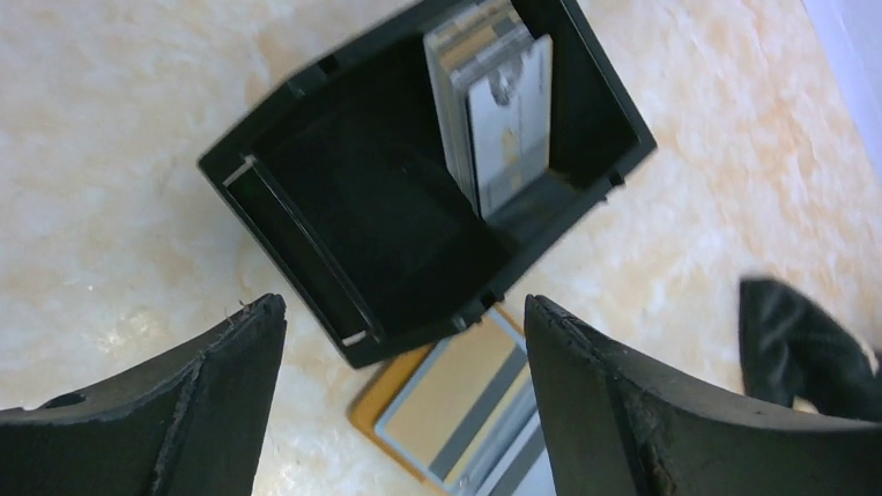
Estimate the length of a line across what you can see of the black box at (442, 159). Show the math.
Real size: about 18.0 cm
Edge pixels: (280, 268), (603, 53)
Size in the image = sqrt((603 - 280)^2 + (268 - 53)^2) = 388 px
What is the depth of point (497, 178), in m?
0.267
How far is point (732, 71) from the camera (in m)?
0.388
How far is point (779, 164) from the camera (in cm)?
40.6
